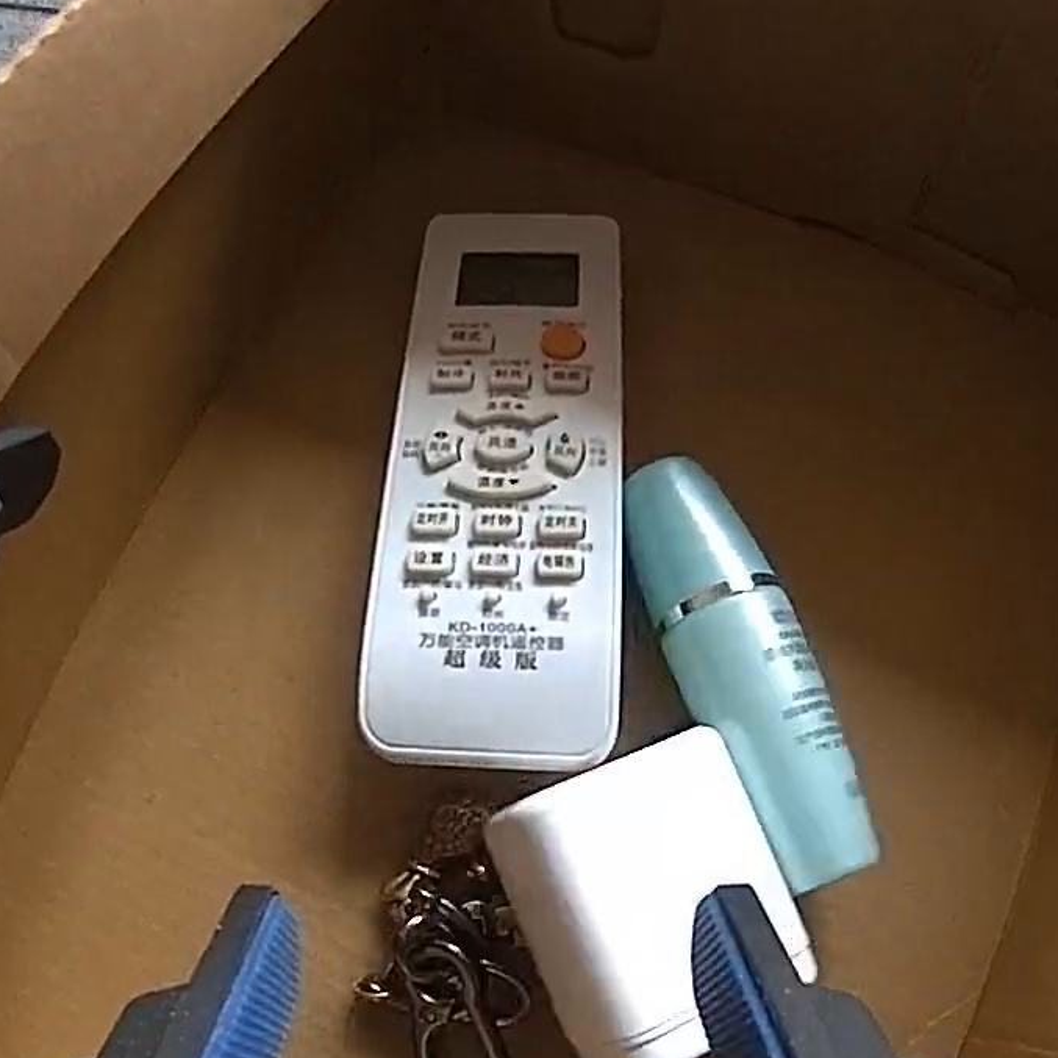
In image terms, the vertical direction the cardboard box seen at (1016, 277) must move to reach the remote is down.
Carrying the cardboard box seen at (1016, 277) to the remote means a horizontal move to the left in the frame.
